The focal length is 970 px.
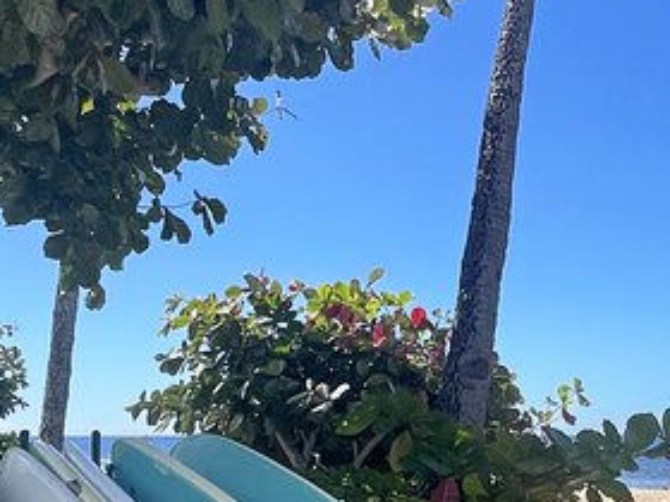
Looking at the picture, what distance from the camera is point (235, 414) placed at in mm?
5298

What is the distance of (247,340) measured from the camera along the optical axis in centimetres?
535

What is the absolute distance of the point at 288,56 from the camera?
4257 mm

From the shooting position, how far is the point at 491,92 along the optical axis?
547 centimetres

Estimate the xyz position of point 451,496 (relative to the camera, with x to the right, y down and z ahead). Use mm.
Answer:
(502, 1059, 4090)

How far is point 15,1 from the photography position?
132 inches

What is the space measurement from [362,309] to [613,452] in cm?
186

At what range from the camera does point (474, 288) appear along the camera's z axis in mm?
5027

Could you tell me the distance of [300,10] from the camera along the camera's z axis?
12.5ft

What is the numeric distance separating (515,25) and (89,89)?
2.32m

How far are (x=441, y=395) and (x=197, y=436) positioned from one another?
4.21ft

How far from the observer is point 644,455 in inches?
155

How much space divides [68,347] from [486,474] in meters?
5.14

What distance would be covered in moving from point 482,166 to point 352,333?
115cm

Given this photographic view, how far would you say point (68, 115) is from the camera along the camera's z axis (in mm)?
4550

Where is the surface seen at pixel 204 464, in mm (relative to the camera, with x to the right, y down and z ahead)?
(-542, 908, 4115)

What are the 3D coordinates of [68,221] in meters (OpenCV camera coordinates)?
(-1.26, -0.12, 4.87)

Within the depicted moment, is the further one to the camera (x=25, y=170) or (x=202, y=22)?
(x=25, y=170)

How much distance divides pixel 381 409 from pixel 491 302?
3.12ft
